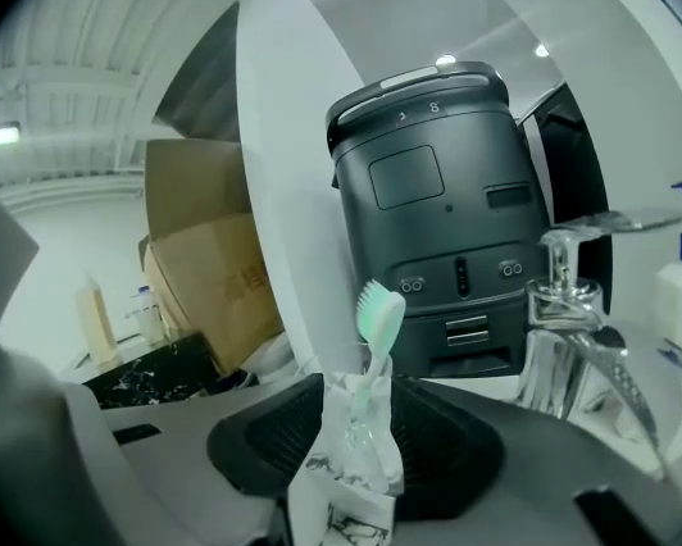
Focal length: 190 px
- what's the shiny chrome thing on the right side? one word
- Faucet
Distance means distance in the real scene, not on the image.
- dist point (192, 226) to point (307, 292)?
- approx. 42.7cm
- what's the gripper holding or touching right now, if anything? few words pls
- a pale green and white toothbrush
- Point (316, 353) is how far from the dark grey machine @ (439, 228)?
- approx. 49.5cm
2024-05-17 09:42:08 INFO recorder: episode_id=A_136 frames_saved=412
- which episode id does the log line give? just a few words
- A_136
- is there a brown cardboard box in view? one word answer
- Yes
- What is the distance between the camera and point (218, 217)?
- approx. 61.3cm
